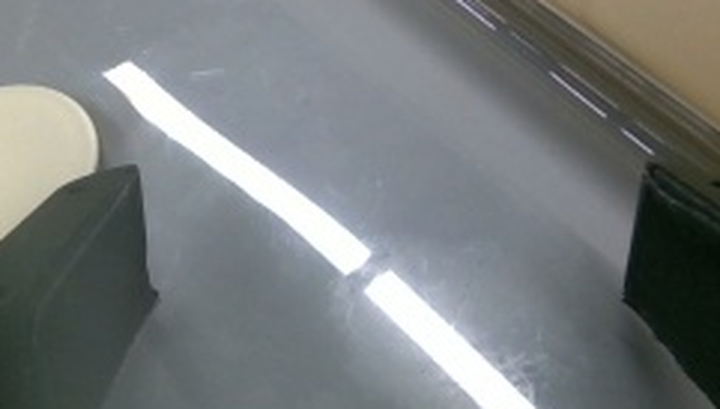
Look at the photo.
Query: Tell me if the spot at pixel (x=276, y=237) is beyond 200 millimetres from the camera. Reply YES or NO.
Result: NO
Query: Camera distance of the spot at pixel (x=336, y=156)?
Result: approximately 120 millimetres
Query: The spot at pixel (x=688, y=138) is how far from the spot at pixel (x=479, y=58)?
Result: approximately 41 millimetres
